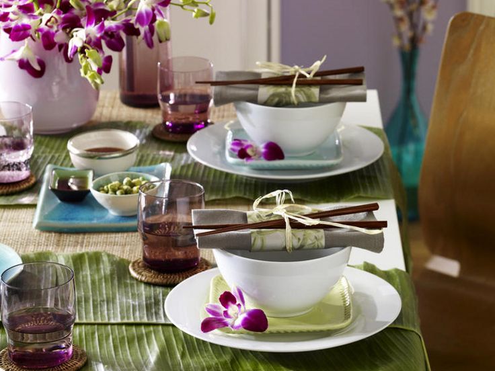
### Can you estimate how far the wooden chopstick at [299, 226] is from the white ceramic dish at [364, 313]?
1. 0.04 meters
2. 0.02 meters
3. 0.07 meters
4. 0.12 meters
4

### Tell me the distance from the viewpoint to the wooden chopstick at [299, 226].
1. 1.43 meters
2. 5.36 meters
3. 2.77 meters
1

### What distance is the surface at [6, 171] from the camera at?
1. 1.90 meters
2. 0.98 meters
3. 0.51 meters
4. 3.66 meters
1

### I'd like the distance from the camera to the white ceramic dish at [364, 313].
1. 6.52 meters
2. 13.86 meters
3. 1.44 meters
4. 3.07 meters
3

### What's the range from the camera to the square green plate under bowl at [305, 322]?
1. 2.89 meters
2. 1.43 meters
2

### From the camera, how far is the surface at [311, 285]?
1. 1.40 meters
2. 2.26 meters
1

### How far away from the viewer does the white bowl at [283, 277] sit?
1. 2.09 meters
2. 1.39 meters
2

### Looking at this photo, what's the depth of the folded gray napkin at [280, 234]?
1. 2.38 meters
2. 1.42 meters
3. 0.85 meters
2

